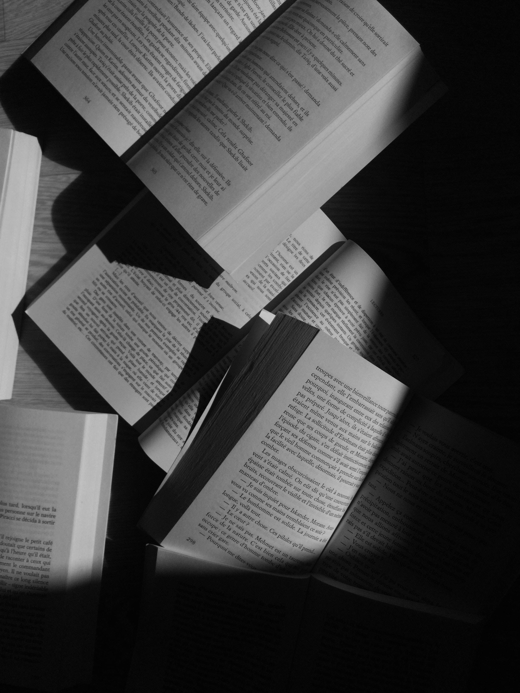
The 3D distance between the white page at (157, 318) and the open book at (211, 312) comes to 1.5in.
The open book at (211, 312) lies at roughly 19.4in from the camera.
Along the camera's viewing axis, the spot at pixel (424, 139) is 19.6in out.
The actual distance between the spot at pixel (424, 139) and the spot at pixel (505, 167) is close to 2.4in.
Looking through the camera, the white page at (157, 318) is about 19.3in away.
The picture puts the spot at pixel (48, 195) at a depth of 19.7in.
Relative to the camera, the spot at pixel (358, 266) sits at a depth of 19.1in.
Measured from the camera, the spot at pixel (505, 167) is 19.5in away.
